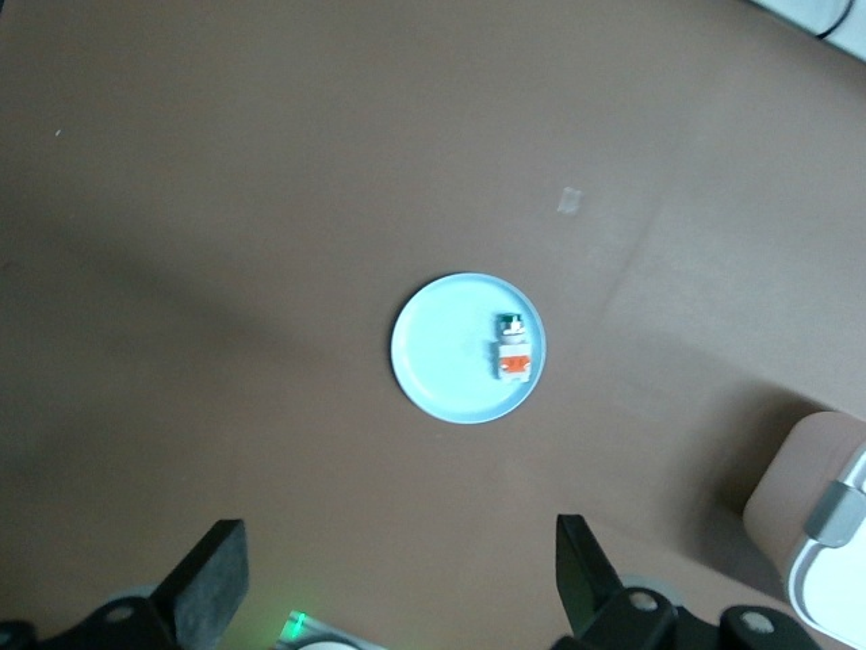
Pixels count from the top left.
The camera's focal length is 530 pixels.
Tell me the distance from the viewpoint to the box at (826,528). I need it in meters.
0.518 m
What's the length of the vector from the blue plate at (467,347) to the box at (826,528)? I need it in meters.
0.413 m
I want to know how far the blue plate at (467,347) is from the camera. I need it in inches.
25.4 in
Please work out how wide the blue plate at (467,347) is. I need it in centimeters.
18.7 cm
